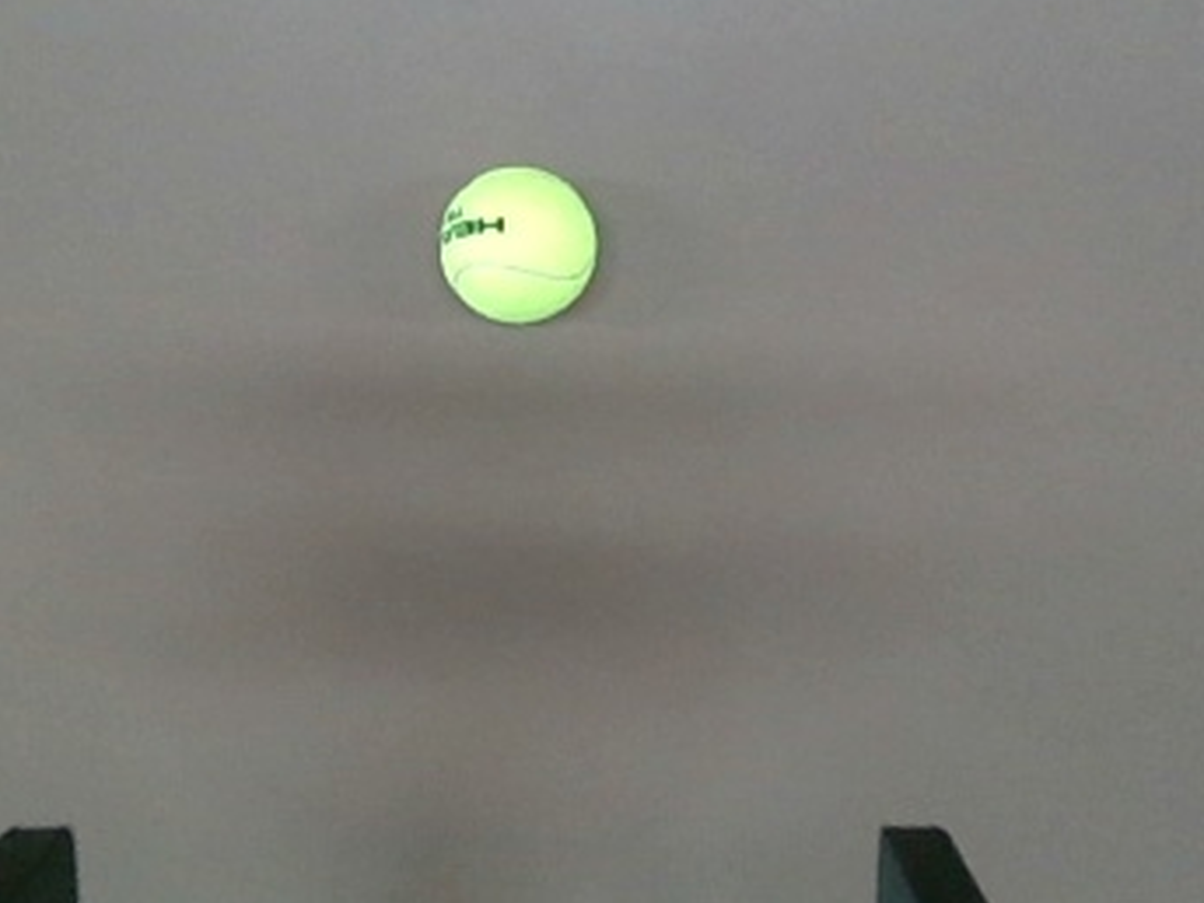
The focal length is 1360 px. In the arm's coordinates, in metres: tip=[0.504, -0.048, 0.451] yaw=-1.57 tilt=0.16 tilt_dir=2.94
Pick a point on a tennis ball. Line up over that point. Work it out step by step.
Tennis ball: pixel (512, 232)
Spot straight below the gripper: (572, 250)
Error right in the picture ≈ -0.024 m
Error up in the picture ≈ 0.009 m
Picture right, in the arm's axes = (cos(yaw), sin(yaw)) = (cos(-1.57), sin(-1.57)) = (0.001, -1.000)
Picture up, in the arm's axes = (-sin(yaw), cos(yaw)) = (1.000, 0.001)
Move = error right · picture right + error up · picture up = -0.024 · (0.001, -1.000) + 0.009 · (1.000, 0.001) = (0.009, 0.024) m
New position = tip + move = (0.504, -0.048) + (0.009, 0.024) = (0.513, -0.024) m
Distance to move = √(0.009² + 0.024²) = 0.026 m
Lined up before the move (within 0.02 m)? 0.026 ≥ 0.02, so no
